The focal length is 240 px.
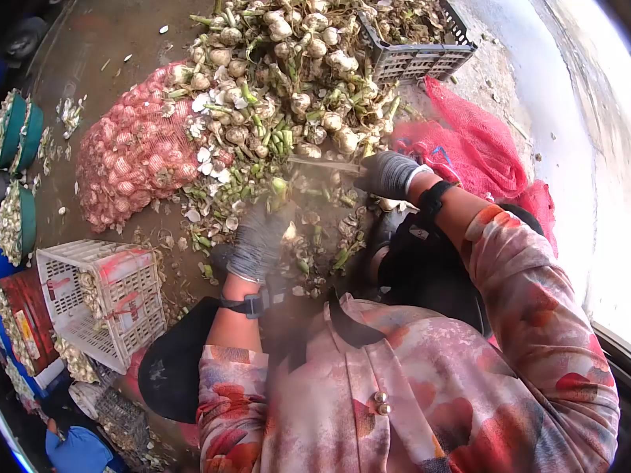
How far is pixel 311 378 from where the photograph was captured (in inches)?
8.37

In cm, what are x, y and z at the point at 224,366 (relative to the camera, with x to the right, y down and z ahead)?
(-12.0, 17.0, 26.9)

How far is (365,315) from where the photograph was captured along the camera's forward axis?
1.032ft

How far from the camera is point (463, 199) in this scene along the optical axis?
27.9 centimetres

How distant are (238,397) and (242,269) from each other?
0.588 ft

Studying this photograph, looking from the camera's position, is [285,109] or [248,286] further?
[285,109]

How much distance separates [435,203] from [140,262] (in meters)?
0.784

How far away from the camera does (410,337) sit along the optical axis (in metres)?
0.220

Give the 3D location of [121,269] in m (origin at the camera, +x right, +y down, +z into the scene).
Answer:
(-0.565, 0.092, 0.535)

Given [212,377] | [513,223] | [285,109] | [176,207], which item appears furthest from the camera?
[176,207]

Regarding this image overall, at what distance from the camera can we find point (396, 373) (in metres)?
0.188

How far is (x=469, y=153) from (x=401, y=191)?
17.05 inches

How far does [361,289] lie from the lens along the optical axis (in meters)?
0.655

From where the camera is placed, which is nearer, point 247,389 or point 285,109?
point 247,389

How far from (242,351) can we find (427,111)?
75.1 cm

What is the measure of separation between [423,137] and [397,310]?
459mm

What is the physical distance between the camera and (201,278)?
69.0cm

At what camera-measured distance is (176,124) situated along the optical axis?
1.645 ft

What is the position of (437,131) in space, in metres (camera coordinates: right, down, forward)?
(0.325, -0.281, 0.542)

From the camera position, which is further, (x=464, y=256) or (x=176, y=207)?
(x=176, y=207)

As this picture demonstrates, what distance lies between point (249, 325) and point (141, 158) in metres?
0.507

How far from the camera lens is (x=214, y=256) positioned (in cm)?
65.0

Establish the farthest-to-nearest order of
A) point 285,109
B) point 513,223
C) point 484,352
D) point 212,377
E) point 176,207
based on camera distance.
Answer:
point 176,207 > point 285,109 > point 212,377 > point 513,223 > point 484,352
